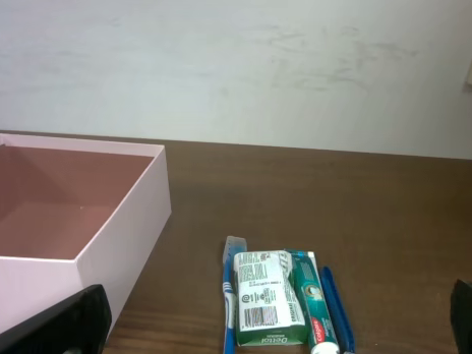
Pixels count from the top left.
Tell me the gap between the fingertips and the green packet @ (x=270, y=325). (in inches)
6.8
